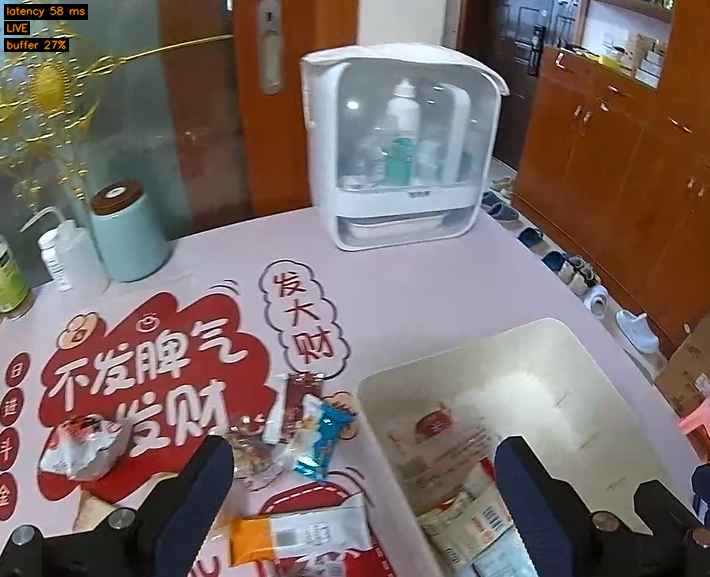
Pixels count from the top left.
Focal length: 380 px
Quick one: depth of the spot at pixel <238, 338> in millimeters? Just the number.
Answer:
459
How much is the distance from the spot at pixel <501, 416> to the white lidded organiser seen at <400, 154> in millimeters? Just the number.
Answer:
374
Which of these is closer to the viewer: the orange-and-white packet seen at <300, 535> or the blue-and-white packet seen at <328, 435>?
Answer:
orange-and-white packet
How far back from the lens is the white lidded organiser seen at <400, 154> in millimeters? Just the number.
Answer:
528
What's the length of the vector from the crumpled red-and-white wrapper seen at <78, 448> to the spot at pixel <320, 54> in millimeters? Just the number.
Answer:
525
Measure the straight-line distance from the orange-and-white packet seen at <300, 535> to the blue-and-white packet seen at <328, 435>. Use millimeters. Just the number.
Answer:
100
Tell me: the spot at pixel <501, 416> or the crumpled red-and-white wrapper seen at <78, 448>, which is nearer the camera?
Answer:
crumpled red-and-white wrapper seen at <78, 448>
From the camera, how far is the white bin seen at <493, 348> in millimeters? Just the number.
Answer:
365
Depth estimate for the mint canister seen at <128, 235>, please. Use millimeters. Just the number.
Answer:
490
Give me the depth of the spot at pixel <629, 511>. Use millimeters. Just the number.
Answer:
272
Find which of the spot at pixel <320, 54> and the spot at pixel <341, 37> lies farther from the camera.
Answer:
spot at pixel <341, 37>
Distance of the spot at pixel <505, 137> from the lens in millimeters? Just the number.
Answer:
2748
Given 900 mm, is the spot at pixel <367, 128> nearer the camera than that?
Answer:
Yes.
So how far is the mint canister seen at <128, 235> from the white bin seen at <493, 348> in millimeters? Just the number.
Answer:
505
